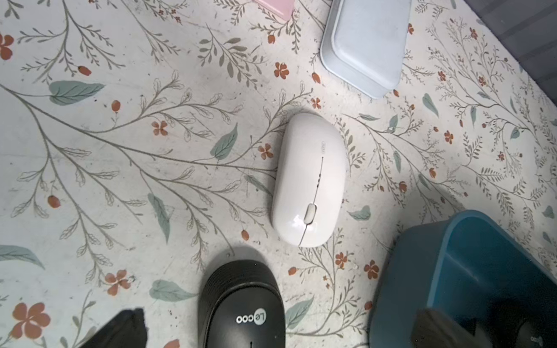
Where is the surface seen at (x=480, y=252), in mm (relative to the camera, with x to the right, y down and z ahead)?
(206, 75, 296)

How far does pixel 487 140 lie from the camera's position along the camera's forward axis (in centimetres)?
39.7

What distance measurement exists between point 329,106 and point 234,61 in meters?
0.103

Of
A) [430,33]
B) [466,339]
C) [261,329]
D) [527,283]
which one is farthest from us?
[430,33]

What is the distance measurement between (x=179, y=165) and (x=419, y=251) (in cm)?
20.9

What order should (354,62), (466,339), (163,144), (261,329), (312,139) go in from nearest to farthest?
1. (466,339)
2. (261,329)
3. (163,144)
4. (312,139)
5. (354,62)

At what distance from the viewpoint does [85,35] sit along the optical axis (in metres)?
0.204

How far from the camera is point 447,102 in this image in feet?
1.228

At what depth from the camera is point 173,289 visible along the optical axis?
0.201 m

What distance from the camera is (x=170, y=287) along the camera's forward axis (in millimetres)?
201

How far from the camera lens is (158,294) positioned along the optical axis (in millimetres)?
197

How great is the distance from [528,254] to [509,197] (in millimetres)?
153

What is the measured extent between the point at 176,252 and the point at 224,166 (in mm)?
70

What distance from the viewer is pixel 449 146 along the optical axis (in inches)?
14.11

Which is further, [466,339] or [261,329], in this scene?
[261,329]

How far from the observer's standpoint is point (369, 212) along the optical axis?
0.942 feet

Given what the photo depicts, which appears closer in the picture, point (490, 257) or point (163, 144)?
point (163, 144)

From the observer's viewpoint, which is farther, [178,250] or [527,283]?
[527,283]

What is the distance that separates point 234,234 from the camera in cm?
22.7

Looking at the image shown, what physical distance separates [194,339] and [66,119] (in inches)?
6.55

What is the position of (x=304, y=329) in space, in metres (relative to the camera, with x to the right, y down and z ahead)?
(0.021, 0.118, 0.237)

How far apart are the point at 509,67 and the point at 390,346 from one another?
0.471 m

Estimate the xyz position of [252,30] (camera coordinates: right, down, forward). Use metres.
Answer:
(-0.025, -0.128, 0.266)
